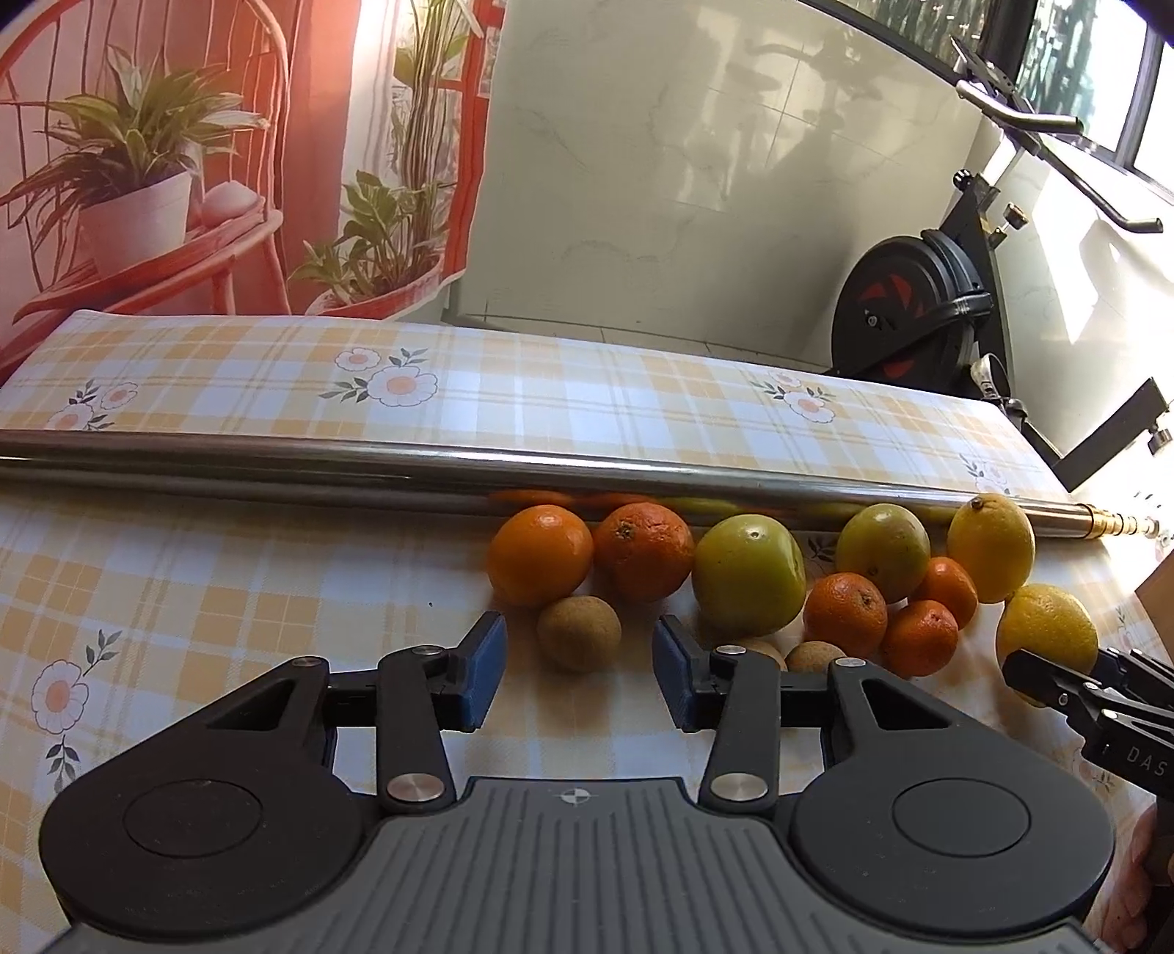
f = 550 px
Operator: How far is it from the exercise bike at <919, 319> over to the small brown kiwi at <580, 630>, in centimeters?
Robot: 113.4 centimetres
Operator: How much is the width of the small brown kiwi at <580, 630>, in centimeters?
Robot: 2.8 centimetres
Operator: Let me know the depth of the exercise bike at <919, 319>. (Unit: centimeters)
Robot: 95.0 centimetres
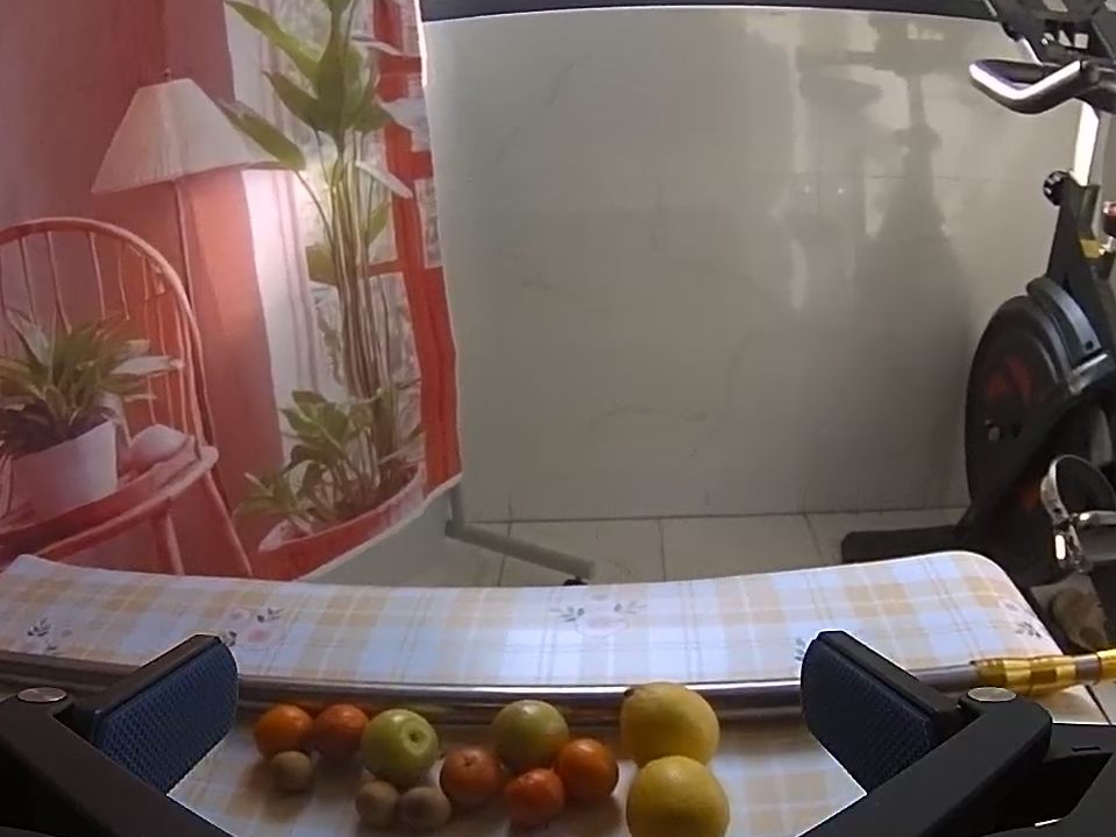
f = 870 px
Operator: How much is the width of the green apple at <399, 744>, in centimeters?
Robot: 4.6 centimetres
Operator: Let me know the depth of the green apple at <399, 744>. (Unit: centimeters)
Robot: 49.2 centimetres
